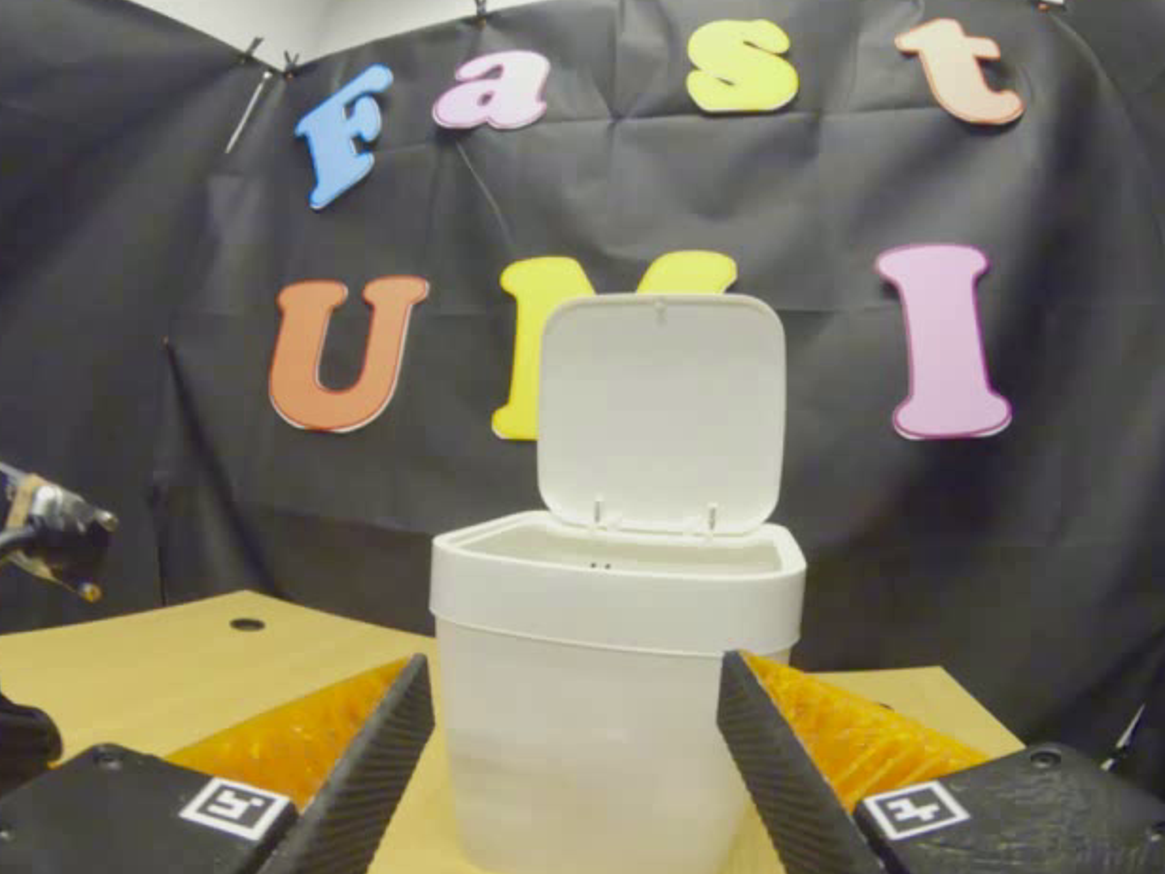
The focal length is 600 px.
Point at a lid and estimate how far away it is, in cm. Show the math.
Pixel: (664, 364)
Endpoints: (538, 414), (783, 414)
Apparent size = 783 - 538 = 245 px
Real size ≈ 19.4 cm
Depth = focal length × real size / apparent size = 600 × 19.4 / 245 = 47.5 cm
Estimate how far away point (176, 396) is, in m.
0.986
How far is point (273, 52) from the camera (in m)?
1.159
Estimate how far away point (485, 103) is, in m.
0.987
